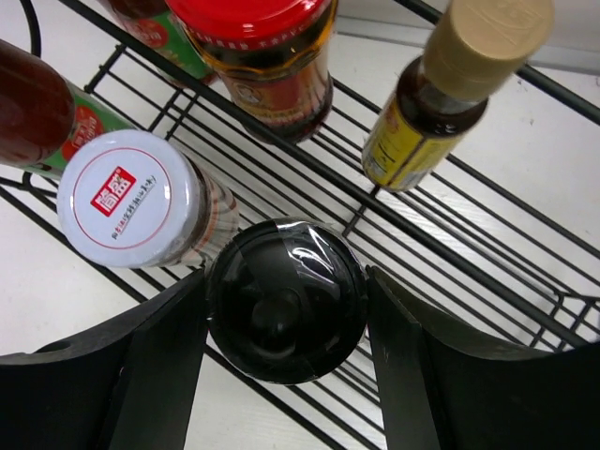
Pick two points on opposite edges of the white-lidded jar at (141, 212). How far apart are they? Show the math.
Actual size ≈ 6.0 cm
Endpoints: (103, 264), (185, 154)
Size in the image = √((185 − 103)² + (264 − 154)²) = 137 px
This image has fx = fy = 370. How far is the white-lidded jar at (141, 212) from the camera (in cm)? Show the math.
Distance = focal length × actual size / size in the image = 370 × 6.0 / 137 = 16.2 cm
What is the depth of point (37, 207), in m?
0.408
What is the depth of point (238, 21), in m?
0.122
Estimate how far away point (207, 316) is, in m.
0.137
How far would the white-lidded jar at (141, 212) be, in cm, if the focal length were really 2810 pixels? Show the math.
Distance = focal length × actual size / size in the image = 2810 × 6.0 / 137 = 123.1 cm
